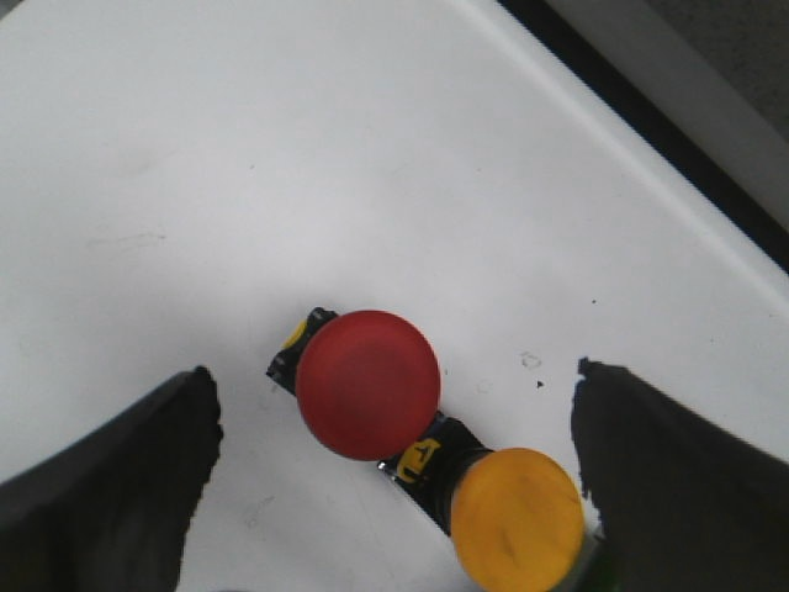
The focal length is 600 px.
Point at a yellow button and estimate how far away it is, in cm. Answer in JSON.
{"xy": [515, 524], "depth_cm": 16.4}
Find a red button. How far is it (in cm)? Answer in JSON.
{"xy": [367, 376], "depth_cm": 15.9}
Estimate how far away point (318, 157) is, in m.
0.241
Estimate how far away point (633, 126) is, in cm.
28.7
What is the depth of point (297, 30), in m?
0.245
